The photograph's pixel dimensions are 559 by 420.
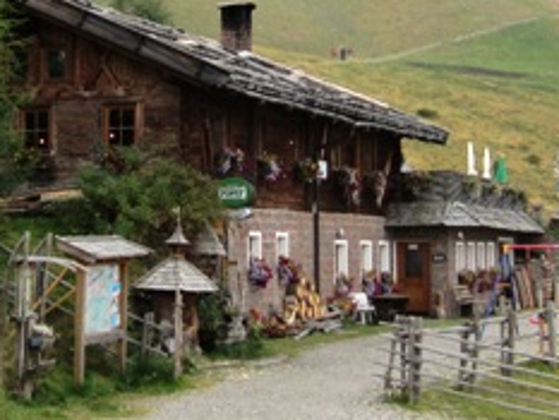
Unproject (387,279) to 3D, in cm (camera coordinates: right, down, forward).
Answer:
(313, 203, 3667)

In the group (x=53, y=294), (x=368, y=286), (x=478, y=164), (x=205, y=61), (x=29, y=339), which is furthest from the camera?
(x=478, y=164)

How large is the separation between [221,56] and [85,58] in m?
4.93

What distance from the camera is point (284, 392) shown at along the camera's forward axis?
21.5 meters

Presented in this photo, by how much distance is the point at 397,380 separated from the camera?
2160 cm

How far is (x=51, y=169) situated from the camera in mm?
30409

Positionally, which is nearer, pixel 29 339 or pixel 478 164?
pixel 29 339

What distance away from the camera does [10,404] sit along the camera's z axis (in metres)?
17.0

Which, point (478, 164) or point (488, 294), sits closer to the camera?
point (488, 294)

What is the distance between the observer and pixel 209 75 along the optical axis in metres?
28.1

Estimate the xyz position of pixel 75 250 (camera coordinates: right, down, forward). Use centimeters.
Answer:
(-334, 67, 1982)

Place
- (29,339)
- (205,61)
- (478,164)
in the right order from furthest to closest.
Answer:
1. (478,164)
2. (205,61)
3. (29,339)

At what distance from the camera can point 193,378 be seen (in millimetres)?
22615

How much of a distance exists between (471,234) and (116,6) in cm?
2975

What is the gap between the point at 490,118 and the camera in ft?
247

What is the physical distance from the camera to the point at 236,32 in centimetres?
4086

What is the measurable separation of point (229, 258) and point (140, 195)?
10.8ft

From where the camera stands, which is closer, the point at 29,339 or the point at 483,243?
the point at 29,339

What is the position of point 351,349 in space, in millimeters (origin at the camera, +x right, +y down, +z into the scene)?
(1592, 3140, 28180)

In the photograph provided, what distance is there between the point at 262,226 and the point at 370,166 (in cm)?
825

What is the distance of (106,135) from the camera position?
30.0 meters

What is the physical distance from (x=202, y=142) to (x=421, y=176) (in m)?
11.3

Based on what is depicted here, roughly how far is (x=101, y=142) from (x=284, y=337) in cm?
650
